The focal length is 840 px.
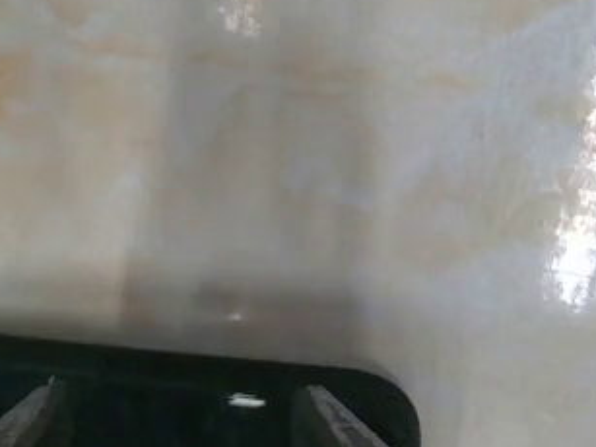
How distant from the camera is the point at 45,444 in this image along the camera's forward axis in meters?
0.116

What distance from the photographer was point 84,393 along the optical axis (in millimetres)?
173

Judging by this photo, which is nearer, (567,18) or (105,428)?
(567,18)

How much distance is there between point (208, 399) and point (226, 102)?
0.061m

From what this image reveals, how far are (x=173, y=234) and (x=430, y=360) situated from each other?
0.191ft

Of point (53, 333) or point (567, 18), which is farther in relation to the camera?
point (53, 333)

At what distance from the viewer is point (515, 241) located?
0.165m

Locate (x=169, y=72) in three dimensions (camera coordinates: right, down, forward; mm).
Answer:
(-25, -28, 161)

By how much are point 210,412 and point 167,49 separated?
0.075 m

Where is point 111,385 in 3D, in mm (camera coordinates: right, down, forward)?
(-40, 34, 173)

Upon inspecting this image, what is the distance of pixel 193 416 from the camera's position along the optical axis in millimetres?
175

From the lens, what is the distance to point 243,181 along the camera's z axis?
0.166m

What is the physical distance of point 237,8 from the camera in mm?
156

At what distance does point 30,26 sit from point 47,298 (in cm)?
5.6

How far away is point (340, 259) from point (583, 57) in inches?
2.21

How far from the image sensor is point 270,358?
0.176m

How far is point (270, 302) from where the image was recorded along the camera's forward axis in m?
0.173

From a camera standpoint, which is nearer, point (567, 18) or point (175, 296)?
point (567, 18)

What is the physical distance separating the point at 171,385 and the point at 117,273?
0.026 metres

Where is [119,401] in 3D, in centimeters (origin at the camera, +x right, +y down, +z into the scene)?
(-3.8, 3.8, 17.4)

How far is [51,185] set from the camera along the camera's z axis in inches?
6.64
